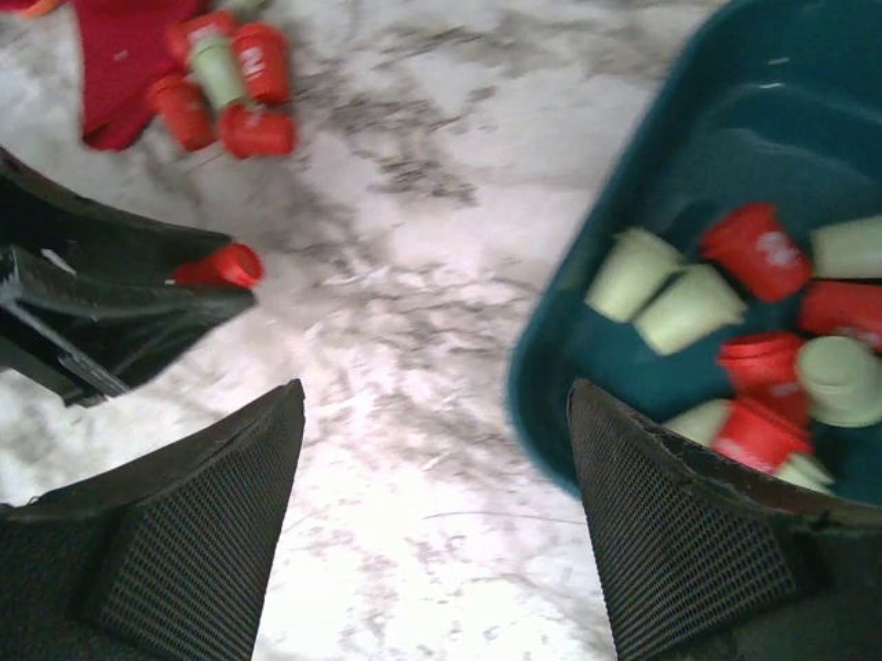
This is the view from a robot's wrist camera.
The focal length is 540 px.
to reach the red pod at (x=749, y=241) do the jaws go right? Yes
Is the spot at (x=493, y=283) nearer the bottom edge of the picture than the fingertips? No
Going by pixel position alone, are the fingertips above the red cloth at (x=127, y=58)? No
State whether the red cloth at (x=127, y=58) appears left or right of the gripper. Left
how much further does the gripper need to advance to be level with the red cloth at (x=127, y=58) 34.1 cm
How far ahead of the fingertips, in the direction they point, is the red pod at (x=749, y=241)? 11.3 cm
